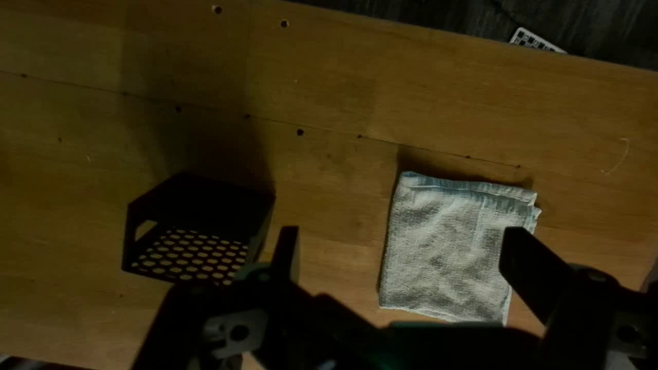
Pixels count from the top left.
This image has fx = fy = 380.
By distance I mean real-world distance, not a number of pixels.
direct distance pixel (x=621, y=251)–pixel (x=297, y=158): 0.467 m
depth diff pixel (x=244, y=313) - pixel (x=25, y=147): -0.397 m
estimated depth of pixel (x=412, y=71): 0.463 m
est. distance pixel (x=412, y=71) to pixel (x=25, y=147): 0.520 m
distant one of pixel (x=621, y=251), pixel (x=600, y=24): pixel (x=600, y=24)
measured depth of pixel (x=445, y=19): 1.290 m
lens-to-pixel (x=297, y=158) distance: 0.502 m
